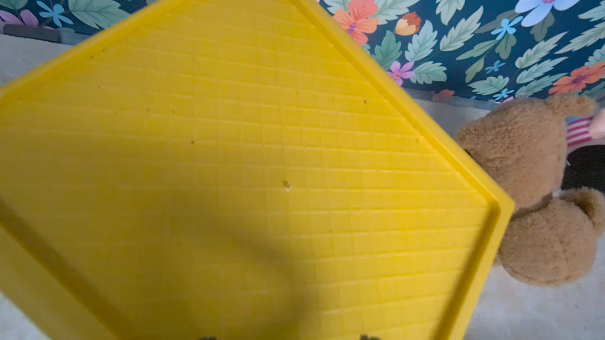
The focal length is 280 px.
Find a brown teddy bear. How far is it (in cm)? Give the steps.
Location: (516, 142)
Edge pixels: (522, 99), (549, 285)
Apparent span = sqrt((549 - 522)**2 + (285 - 99)**2) = 188 px
True span ~ 23.0 cm
Distance = focal length * true span / apparent span = 280 * 23.0 / 188 = 34.3 cm
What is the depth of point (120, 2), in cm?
33.5
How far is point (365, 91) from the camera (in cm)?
16.2
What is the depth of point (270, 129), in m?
0.139
